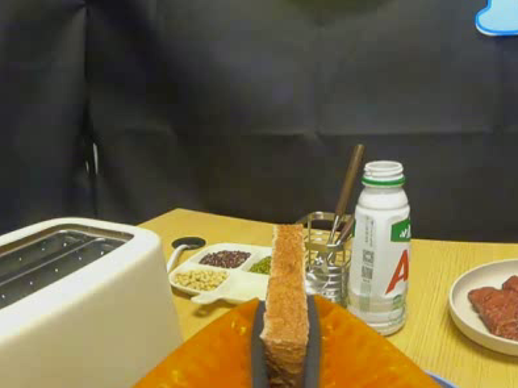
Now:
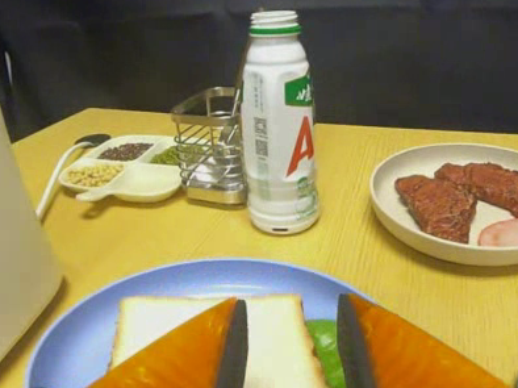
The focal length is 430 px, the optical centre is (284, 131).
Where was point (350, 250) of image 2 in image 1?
[430, 348]
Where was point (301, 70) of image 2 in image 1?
[404, 214]
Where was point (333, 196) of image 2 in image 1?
[417, 306]
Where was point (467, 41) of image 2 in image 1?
out of view
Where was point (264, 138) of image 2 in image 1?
[370, 266]
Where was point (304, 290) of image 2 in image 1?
hidden
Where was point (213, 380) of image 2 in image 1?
on the gripper
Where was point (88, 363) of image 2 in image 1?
out of view
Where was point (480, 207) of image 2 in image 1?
out of view
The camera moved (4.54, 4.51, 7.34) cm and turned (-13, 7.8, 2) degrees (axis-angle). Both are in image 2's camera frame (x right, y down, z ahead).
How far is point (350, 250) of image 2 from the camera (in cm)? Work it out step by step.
In image 1: (430, 348)
Lens distortion: too large to triangulate
Estimated depth ≈ 33.7 cm
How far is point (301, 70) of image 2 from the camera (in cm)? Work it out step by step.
In image 1: (404, 214)
Lens distortion: too large to triangulate
Estimated depth ≈ 32.3 cm
